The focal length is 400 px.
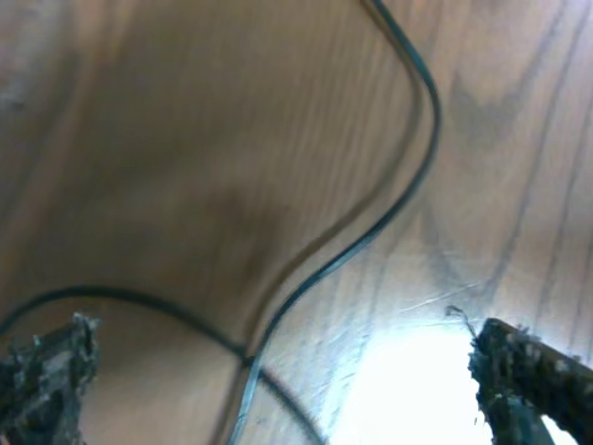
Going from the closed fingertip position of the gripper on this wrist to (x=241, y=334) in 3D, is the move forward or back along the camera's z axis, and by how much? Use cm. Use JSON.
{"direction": "forward", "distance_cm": 9.9}

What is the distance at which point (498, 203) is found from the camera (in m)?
0.21

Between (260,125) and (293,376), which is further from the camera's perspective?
(260,125)

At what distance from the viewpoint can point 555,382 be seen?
0.08 m

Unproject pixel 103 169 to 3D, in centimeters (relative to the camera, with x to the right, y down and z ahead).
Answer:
(-10.1, -2.7, 20.4)

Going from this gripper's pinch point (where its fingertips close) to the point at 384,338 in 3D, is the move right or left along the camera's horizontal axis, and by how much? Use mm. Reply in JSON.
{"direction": "right", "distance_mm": 48}

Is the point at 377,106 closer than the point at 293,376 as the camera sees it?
No

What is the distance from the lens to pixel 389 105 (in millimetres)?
222

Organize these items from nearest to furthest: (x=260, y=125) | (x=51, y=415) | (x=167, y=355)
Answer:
(x=51, y=415) < (x=167, y=355) < (x=260, y=125)

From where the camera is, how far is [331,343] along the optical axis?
0.20 metres

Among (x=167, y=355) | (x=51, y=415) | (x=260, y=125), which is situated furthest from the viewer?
(x=260, y=125)

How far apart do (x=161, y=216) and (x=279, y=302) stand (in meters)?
0.07

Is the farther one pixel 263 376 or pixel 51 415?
pixel 263 376

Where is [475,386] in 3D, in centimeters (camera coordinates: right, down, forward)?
(8.5, 7.8, 19.6)

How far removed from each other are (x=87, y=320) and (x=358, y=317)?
13.3 centimetres

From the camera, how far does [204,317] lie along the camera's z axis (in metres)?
0.19

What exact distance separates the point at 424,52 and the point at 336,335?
16.3cm

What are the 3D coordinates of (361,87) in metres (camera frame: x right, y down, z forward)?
(0.036, -0.075, 0.224)

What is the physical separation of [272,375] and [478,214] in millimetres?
132

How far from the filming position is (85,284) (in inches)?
7.58

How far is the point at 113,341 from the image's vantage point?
0.19 metres

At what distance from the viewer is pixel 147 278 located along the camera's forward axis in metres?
0.20

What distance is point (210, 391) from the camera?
188mm

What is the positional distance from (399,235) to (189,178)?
0.367 feet

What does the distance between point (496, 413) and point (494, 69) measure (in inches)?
7.81

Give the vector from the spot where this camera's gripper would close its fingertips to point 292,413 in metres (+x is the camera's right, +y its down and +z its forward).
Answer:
(0.003, 0.055, 0.094)

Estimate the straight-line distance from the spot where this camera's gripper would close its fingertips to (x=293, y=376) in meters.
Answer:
0.10
